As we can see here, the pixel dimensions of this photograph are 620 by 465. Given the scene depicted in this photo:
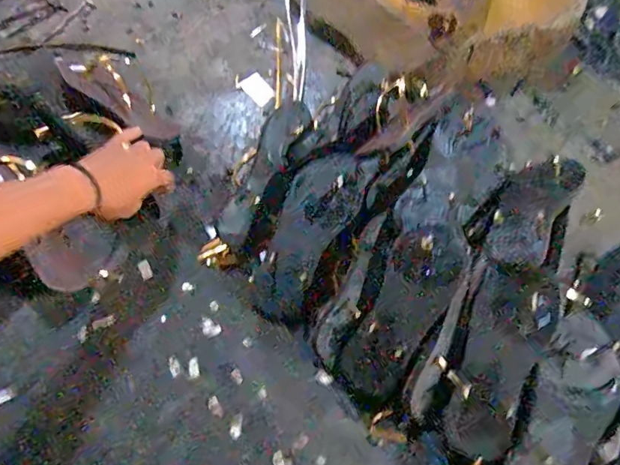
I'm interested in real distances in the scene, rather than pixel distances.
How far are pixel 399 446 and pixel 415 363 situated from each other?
93mm

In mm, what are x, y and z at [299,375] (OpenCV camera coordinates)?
(-12, 169, 550)

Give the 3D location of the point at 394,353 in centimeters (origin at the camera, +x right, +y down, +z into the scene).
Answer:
(10.1, 14.4, 55.3)

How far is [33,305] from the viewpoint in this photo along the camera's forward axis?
528 millimetres

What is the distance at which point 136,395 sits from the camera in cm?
52.5

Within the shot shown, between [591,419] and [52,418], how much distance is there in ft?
1.880

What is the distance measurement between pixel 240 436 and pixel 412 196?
1.177 ft

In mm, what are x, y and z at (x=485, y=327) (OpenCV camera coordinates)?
(207, 112, 549)

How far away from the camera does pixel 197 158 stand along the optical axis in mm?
692

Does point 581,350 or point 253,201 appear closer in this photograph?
point 581,350

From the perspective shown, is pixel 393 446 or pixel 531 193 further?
pixel 531 193

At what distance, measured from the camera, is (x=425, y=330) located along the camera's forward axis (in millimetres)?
558

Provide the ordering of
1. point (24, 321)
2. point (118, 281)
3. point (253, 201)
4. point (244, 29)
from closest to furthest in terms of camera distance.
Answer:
1. point (24, 321)
2. point (118, 281)
3. point (253, 201)
4. point (244, 29)

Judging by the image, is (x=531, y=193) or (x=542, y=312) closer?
(x=542, y=312)

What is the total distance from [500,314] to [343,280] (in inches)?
7.46

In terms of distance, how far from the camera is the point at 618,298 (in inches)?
22.64

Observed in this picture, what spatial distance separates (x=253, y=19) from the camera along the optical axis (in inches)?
34.53

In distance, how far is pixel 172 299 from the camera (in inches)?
23.12

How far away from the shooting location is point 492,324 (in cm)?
54.9

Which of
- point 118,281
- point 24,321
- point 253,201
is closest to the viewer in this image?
point 24,321

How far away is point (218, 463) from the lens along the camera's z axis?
1.654 feet

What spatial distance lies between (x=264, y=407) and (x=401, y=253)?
24.6 centimetres

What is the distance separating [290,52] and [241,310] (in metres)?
0.460
